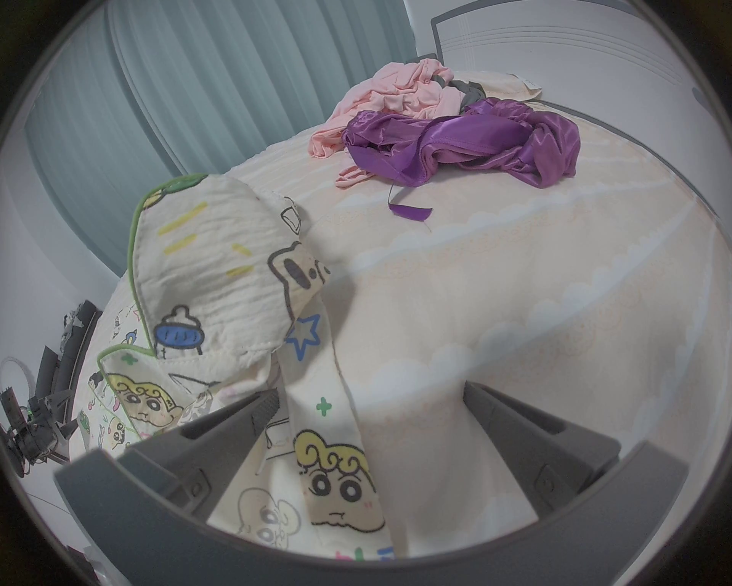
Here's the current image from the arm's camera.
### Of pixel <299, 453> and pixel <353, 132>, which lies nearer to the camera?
Pixel <299, 453>.

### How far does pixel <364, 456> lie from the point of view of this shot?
About 0.065 m.

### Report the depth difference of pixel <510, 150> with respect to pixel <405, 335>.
About 0.043 m.

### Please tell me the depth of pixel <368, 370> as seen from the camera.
About 0.086 m.

